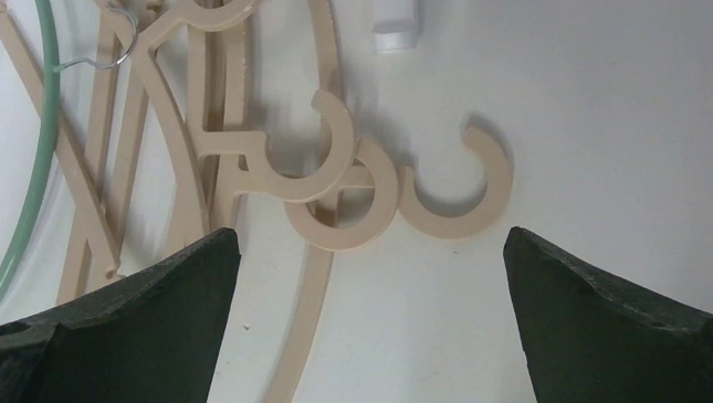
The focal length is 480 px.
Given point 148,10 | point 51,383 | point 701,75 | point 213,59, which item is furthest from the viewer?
point 148,10

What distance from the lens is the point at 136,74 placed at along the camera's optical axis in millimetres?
376

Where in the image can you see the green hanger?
(45, 138)

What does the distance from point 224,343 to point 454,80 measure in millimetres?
246

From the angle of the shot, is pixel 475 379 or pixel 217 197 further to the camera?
pixel 217 197

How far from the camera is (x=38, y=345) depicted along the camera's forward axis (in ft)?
0.210

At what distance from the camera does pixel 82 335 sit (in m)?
0.073

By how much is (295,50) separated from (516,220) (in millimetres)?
203

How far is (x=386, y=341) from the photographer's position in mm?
317

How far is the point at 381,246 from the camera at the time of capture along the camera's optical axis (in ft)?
1.066

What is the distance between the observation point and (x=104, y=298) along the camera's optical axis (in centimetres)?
9.3

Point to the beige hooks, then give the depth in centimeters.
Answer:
(453, 226), 31.0 centimeters

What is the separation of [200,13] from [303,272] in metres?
0.206

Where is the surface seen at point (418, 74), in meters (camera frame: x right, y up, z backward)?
(0.044, 0.091, -0.335)

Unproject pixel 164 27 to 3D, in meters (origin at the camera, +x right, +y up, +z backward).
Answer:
(-0.146, 0.133, -0.362)

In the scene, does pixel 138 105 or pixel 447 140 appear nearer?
pixel 447 140

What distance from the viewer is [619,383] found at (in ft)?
0.264

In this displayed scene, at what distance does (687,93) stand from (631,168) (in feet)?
0.201

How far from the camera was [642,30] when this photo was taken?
30.5 centimetres
